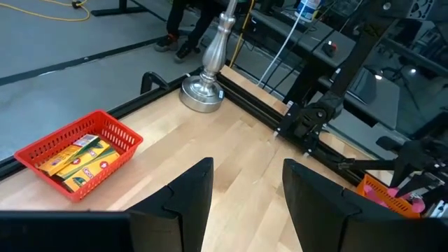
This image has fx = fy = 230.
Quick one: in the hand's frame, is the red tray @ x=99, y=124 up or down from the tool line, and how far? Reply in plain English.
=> For the arm to point straight at the red tray @ x=99, y=124, its up/down shift in the gripper frame is 9.2 cm down.
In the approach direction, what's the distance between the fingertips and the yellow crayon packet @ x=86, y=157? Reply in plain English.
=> Projected onto the approach axis, the distance from the fingertips to the yellow crayon packet @ x=86, y=157 comes to 26.6 cm.
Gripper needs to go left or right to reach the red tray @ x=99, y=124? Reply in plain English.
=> To bring the tool in line with the red tray @ x=99, y=124, nudge it left.
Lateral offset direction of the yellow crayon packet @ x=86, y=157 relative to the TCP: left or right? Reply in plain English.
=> Relative to the gripper, the yellow crayon packet @ x=86, y=157 is on the left.
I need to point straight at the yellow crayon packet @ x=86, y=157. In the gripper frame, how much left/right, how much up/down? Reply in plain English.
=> To center the yellow crayon packet @ x=86, y=157 on the tool axis, the gripper moves 26.3 cm to the left and 13.3 cm down.
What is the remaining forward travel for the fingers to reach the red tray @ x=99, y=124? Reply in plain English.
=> Ignoring sideways offset, the red tray @ x=99, y=124 is ahead of the fingertips along the approach axis by 33.0 cm.
